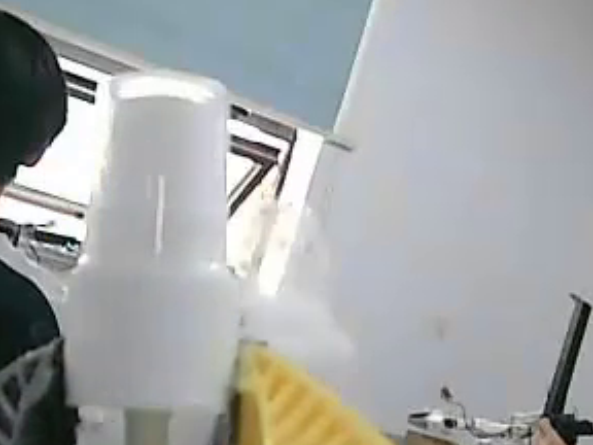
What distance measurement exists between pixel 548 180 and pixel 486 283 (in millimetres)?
372

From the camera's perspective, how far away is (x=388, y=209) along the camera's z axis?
271.5 centimetres

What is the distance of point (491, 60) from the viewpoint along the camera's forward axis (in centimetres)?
281.1

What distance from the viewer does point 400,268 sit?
275.1 centimetres

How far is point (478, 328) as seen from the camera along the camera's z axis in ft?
9.414

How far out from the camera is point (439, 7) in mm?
2712

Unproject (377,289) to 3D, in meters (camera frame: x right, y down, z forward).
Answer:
(0.230, 0.191, 2.730)

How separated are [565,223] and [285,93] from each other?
1071 millimetres

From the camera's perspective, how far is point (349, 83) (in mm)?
2541

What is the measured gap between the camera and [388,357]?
8.995 ft

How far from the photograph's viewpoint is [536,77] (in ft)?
9.471

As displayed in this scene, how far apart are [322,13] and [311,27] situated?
0.049m

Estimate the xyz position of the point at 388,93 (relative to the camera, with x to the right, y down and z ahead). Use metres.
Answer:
(0.257, -0.365, 2.666)

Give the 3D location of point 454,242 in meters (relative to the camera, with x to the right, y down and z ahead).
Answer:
(0.458, 0.056, 2.819)

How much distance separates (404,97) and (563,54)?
0.565 m

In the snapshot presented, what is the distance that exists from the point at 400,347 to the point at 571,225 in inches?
26.80

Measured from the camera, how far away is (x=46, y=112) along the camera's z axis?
3.095 ft
